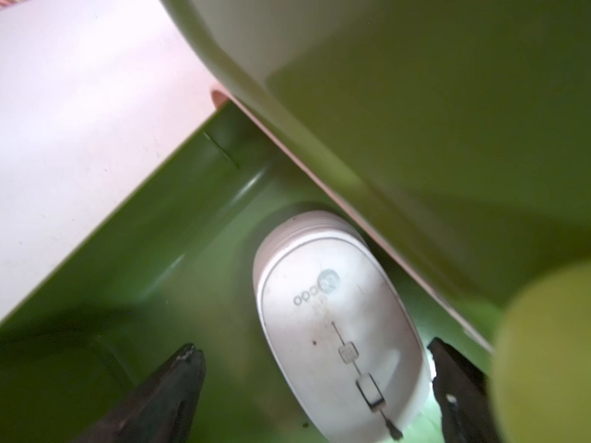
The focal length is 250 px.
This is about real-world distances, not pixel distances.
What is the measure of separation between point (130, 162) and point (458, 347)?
29.2cm

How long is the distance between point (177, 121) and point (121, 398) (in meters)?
0.210

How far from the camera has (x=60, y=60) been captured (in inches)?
10.55

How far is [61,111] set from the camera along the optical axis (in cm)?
25.1

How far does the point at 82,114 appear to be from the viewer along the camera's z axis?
0.251 m

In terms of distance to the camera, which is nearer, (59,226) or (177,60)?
(59,226)

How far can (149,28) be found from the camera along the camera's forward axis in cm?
28.0

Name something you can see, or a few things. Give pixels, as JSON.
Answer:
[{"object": "white mouse", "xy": [338, 318]}, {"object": "round green ball", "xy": [572, 346]}]

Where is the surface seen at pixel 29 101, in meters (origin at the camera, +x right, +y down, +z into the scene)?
(-0.252, -0.107, 0.254)

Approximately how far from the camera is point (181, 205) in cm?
13.8

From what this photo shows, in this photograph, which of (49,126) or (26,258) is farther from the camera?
(49,126)

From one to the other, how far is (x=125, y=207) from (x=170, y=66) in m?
0.218

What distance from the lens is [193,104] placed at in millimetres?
253

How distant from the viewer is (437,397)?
0.087 m

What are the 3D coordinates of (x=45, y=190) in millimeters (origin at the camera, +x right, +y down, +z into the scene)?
(-214, -25, 230)

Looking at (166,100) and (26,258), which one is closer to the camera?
(26,258)

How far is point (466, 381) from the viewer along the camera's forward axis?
68 millimetres

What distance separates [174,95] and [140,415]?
10.29 inches
